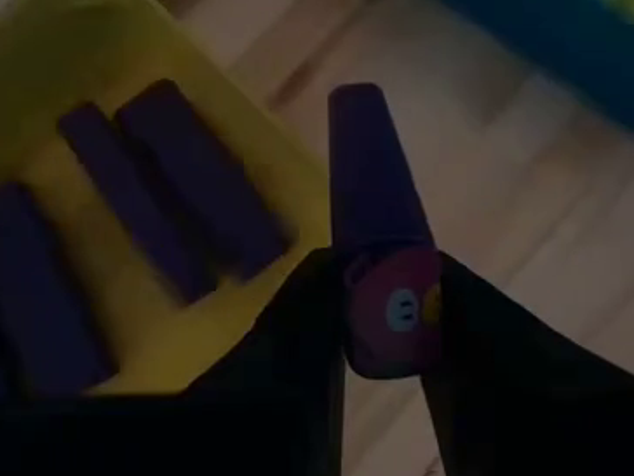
State which way the purple bar near (x=159, y=119) must move sideways for it to be horizontally centred in the photo.
a) left
b) right
=> b
Tell me whether the purple block near (x=86, y=128) needs to go down or up in the image to reach the yellow bin near (x=80, y=42).
a) up
b) down
=> a
To get the yellow bin near (x=80, y=42) onto the purple bar near (x=159, y=119), is the required image direction down or up?
a) down
b) up
=> a
